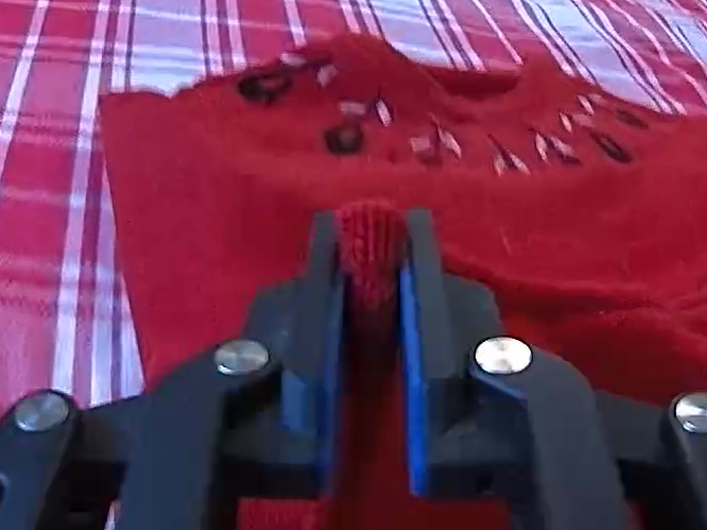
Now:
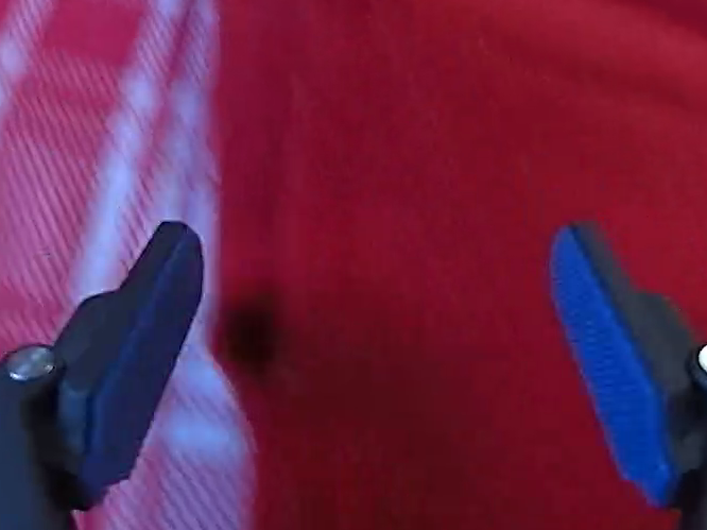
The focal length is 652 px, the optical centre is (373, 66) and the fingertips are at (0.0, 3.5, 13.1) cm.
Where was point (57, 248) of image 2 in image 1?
[33, 375]
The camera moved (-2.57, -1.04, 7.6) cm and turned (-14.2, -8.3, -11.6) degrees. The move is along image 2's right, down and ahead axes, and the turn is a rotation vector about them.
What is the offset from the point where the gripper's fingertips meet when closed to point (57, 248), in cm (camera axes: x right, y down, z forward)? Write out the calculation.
In image 1: (33, 375)
Lens distortion: too large to triangulate
Depth by eye ≈ 13.6 cm
Right of the camera ≈ -7.4 cm
Down from the camera ≈ 4.2 cm
Offset = (right, down, depth) - fingertips = (-7.4, 4.2, 13.6) - (0.0, 3.5, 13.1) = (-7.4, 0.7, 0.5) cm
Between the fingers? no
